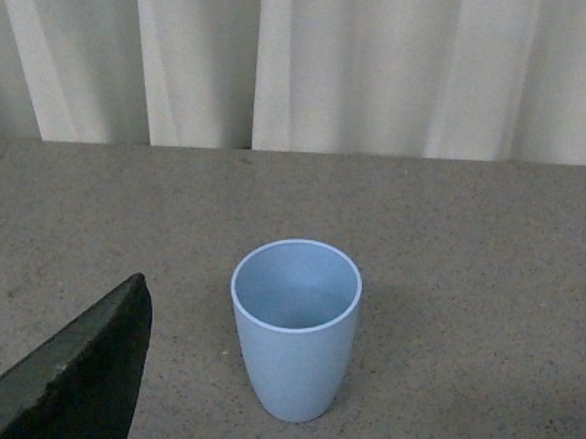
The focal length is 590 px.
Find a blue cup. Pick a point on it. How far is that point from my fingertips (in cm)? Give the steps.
Where the fingertips would meet: at (384, 295), depth: about 10.2 cm
Blue cup: at (296, 289), depth: about 40.2 cm
Forward = object depth - fingertip depth = 40.2 - 10.2 = 30.0 cm
Right of the fingertips: about -3.4 cm
Down from the fingertips: about 5.9 cm
Distance = sqrt(forward^2 + right^2 + down^2) = sqrt(30.0^2 + (-3.4)^2 + 5.9^2) = 30.8 cm
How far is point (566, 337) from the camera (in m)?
0.454
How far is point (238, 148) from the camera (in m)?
0.731
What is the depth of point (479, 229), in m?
0.579
